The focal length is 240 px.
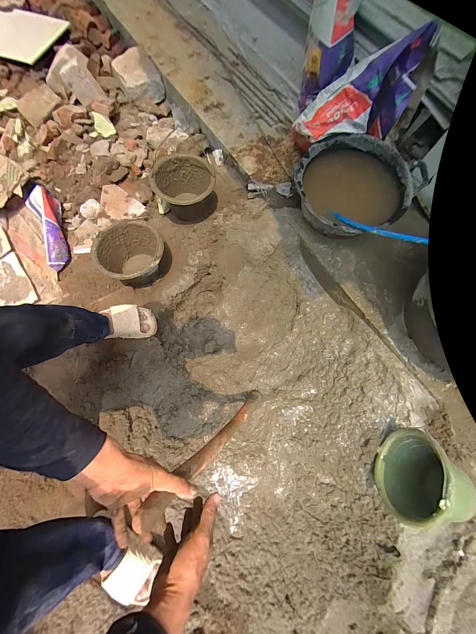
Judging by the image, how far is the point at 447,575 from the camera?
0.72 m

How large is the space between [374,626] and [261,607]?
38.0 centimetres

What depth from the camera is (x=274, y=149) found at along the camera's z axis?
1214 mm

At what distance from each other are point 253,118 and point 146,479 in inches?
63.12

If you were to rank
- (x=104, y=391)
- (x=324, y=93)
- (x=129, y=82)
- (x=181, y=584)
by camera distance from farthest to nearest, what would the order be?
(x=129, y=82) > (x=324, y=93) > (x=104, y=391) > (x=181, y=584)

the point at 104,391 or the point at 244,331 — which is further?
the point at 244,331

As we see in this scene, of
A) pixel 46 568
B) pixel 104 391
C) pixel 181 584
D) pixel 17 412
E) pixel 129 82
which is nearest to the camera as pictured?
pixel 17 412

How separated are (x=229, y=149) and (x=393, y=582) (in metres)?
1.81

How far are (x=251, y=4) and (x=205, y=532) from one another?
2553 mm

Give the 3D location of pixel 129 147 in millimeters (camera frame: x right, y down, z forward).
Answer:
(-531, -836, 1170)

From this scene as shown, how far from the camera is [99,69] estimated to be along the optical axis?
139.9 centimetres

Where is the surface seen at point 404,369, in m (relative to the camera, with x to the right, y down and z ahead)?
(0.634, 0.200, 0.909)

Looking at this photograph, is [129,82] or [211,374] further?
[129,82]

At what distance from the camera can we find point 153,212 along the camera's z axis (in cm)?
113.3

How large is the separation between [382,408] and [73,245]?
1.47 meters

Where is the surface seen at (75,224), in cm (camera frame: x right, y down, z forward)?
(-74.8, -42.7, 109.8)

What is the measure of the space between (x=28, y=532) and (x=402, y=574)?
104.9 cm

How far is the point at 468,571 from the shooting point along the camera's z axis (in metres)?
0.72

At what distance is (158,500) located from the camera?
0.34 meters

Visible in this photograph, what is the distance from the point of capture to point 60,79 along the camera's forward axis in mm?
1208

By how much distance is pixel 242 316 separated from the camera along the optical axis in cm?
112.3

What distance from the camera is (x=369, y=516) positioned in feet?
2.77

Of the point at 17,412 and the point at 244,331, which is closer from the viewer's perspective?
the point at 17,412
